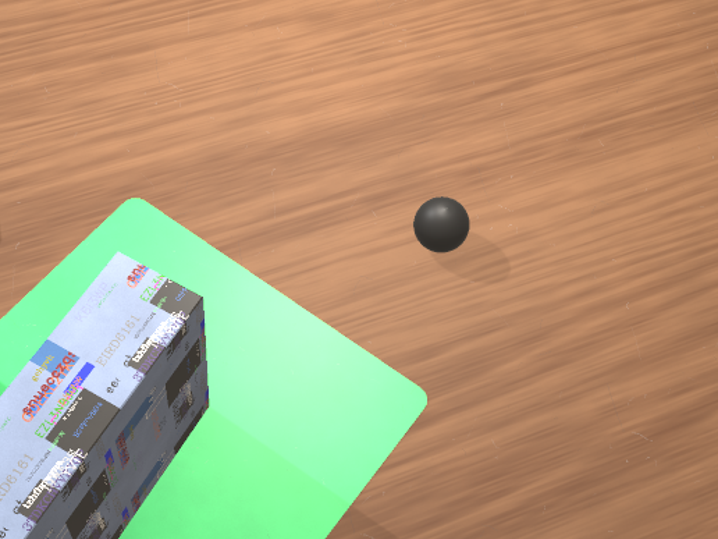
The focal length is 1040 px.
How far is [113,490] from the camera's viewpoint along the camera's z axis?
608 mm

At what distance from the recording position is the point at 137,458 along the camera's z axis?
0.622 metres

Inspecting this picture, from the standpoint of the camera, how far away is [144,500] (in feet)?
2.233

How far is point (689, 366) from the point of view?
0.782m

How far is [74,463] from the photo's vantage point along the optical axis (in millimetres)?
533

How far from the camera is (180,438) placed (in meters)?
0.691

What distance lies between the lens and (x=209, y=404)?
2.365 feet

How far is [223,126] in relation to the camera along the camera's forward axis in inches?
33.80

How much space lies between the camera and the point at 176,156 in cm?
83.7
